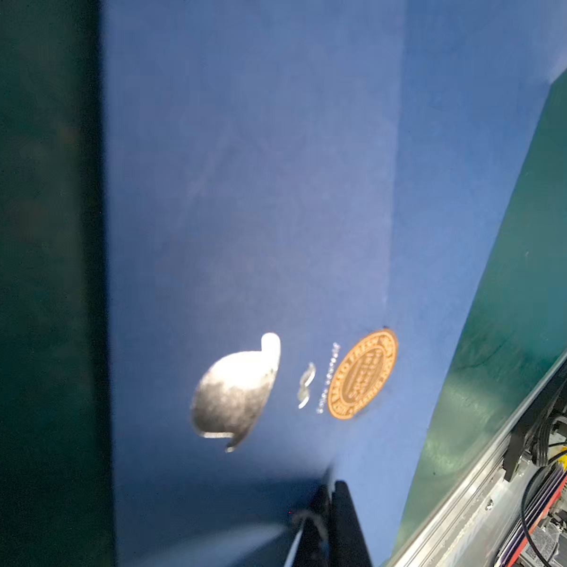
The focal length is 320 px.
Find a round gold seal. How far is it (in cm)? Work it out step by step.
Location: (366, 367)
Edge pixels: (334, 416), (390, 330)
Apparent size = √((390 - 334)² + (416 - 330)²) = 103 px
Physical size ≈ 2.6 cm
Depth = focal length × physical size / apparent size = 320 × 2.6 / 103 = 8.1 cm
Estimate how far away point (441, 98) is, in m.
0.062
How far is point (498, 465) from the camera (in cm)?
27.4
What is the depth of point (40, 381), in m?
0.041
